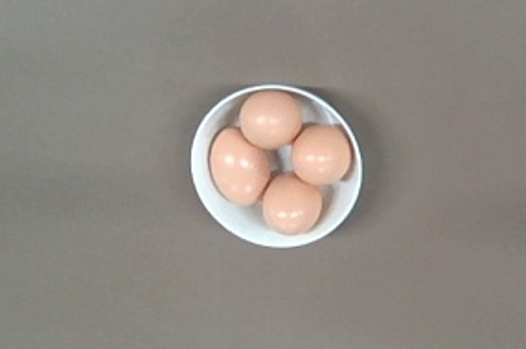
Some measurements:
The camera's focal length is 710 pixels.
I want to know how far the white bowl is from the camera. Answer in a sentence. From the lens, the white bowl is about 52.0 centimeters away.
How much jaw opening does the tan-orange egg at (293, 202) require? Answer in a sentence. For the tan-orange egg at (293, 202), the width is 4.1 centimeters.
